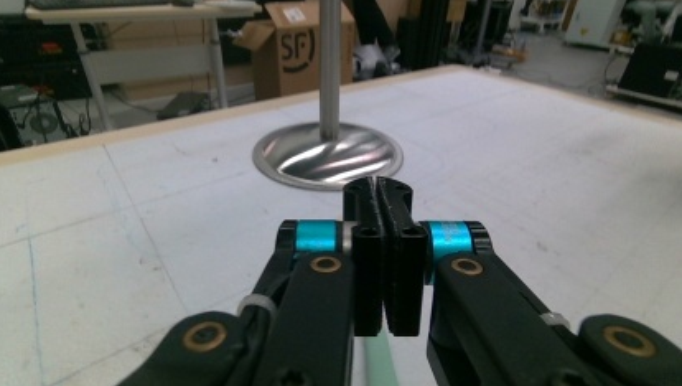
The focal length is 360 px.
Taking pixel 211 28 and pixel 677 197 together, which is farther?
pixel 211 28

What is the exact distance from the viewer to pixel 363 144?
0.371 m

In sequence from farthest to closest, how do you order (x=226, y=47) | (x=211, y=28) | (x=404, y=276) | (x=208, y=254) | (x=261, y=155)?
(x=226, y=47), (x=211, y=28), (x=261, y=155), (x=208, y=254), (x=404, y=276)

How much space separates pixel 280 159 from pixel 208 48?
1.817m

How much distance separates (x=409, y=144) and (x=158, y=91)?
2.498 meters

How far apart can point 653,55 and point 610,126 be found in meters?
2.827

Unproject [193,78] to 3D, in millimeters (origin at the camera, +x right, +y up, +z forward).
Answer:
(-1028, 799, 2478)

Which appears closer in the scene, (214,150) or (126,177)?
(126,177)

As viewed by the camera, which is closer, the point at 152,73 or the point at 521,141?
the point at 521,141

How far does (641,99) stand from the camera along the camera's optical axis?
2.599 meters

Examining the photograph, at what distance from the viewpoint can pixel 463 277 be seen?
6.7 centimetres

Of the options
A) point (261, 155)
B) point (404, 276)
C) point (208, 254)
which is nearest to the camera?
point (404, 276)

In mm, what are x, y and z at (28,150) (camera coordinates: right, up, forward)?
(-301, 41, 341)

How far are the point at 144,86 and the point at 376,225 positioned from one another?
2726mm

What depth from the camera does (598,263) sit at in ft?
0.788

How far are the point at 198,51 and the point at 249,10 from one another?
541 millimetres

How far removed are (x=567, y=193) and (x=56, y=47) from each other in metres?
2.770

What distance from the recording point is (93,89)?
167.7 centimetres

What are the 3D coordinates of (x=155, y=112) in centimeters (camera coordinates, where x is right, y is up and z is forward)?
(-112.8, 48.7, 216.1)

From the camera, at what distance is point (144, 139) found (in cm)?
37.3

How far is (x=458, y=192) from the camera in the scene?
0.310 m

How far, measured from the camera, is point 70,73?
217.6cm

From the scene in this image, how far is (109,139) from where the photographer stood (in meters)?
0.370
